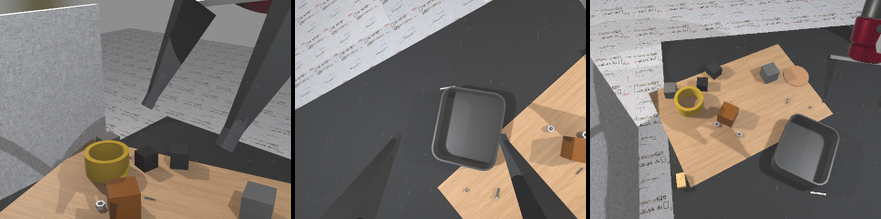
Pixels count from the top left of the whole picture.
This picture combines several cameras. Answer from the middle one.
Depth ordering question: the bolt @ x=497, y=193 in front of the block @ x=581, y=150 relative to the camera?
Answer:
no
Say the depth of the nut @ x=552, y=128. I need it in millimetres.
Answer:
approximately 430 mm
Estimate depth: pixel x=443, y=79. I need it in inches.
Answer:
approximately 20.2 in
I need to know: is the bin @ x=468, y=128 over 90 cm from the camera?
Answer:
no
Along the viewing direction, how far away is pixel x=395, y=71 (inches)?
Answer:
approximately 21.6 in
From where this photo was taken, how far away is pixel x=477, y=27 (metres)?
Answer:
approximately 0.505 m
